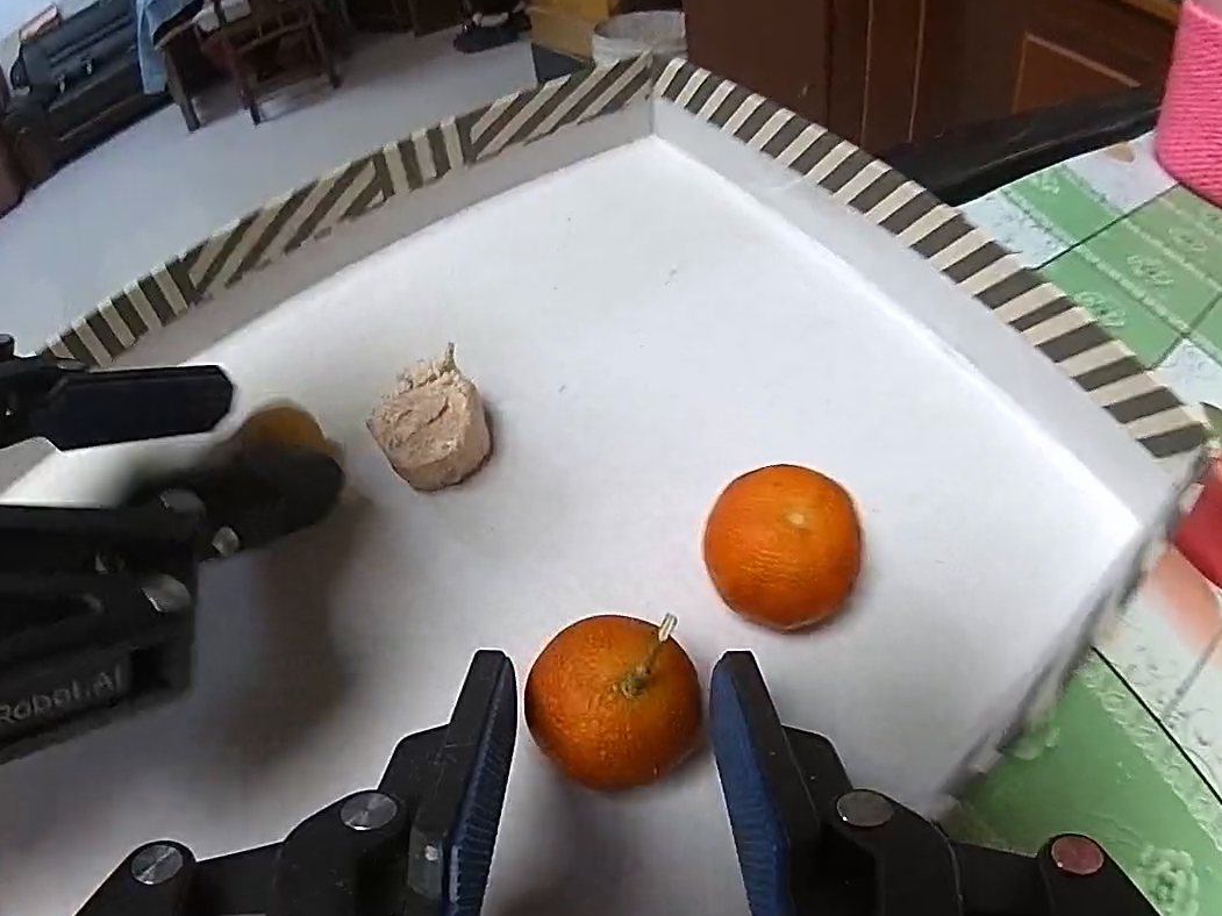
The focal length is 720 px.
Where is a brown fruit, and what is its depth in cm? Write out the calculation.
Pixel: (611, 693)
Endpoints: (551, 639), (676, 763)
Size in the image = √((676 − 551)² + (763 − 639)²) = 176 px
Actual size ≈ 3.0 cm
Distance = focal length × actual size ÷ size in the image = 720 × 3.0 ÷ 176 = 12.3 cm
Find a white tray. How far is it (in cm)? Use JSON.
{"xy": [669, 315], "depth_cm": 19.9}
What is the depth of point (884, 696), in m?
0.136
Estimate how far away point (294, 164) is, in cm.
211.9
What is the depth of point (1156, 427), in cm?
13.7
